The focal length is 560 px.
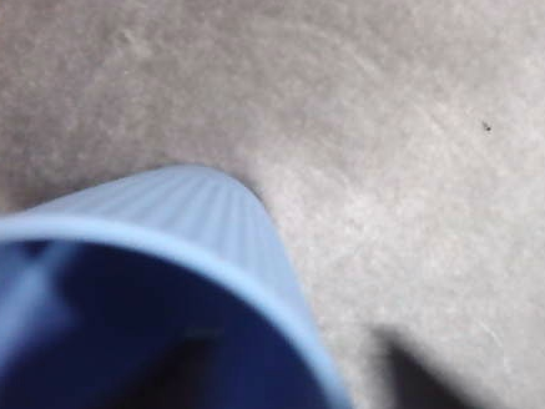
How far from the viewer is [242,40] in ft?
0.56

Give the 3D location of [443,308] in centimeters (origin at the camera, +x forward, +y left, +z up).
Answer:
(18.9, -5.8, -3.5)

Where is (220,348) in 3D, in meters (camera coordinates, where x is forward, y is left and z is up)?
(0.093, 0.009, -0.024)

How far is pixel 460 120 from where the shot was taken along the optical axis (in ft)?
0.57

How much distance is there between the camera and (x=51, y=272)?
15.4 centimetres

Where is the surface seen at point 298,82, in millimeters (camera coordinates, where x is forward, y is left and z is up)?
(172, -8, 37)

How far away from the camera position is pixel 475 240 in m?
0.18

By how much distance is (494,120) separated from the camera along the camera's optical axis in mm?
173

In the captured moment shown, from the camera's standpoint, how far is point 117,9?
0.552ft

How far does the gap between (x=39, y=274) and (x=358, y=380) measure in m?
0.11

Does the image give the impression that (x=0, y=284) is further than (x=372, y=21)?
No

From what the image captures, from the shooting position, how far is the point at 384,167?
0.18 m

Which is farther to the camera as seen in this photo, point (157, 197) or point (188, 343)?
point (157, 197)

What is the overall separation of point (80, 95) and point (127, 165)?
0.03 metres

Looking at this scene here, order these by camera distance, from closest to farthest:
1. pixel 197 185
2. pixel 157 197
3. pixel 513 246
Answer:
1. pixel 157 197
2. pixel 197 185
3. pixel 513 246

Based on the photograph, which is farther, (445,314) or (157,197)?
(445,314)

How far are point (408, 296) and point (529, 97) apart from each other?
2.89 inches

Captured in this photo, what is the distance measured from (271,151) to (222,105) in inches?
0.81

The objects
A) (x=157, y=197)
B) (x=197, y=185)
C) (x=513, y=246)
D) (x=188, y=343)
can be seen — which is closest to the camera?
(x=188, y=343)

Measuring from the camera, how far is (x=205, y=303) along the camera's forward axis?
7.19 inches

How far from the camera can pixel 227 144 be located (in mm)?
177
